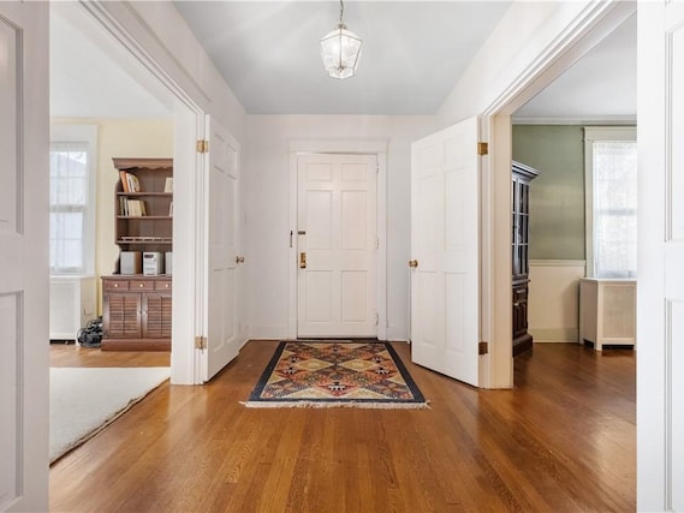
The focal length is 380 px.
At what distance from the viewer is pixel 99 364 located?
3.42m

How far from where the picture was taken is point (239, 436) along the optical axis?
202 cm

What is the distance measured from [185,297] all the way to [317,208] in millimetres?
2015

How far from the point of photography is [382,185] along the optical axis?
175 inches

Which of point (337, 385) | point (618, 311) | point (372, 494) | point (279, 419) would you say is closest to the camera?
point (372, 494)

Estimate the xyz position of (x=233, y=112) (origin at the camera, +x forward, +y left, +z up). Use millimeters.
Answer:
(3813, 1080, 1436)

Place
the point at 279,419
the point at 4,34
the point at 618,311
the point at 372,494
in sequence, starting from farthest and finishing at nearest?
the point at 618,311, the point at 279,419, the point at 372,494, the point at 4,34

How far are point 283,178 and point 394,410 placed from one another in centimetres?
294

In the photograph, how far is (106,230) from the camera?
15.0ft

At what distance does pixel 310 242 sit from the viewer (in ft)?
14.6

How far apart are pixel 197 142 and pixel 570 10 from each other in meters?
2.43

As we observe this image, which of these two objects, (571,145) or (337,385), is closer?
(337,385)

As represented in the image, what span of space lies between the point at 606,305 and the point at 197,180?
4.20 meters

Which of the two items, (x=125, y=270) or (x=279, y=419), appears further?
(x=125, y=270)

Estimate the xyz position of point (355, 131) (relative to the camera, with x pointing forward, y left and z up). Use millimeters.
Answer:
(4408, -149, 1435)

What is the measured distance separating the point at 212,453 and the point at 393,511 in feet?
3.02

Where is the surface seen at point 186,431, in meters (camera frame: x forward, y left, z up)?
(2.08, 0.85, -0.96)

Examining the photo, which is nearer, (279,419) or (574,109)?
(279,419)

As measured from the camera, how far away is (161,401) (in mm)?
2537

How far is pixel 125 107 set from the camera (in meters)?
4.20

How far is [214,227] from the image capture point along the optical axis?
3.04 metres

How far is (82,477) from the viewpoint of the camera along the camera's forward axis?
5.41 feet

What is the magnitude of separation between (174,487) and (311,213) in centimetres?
325
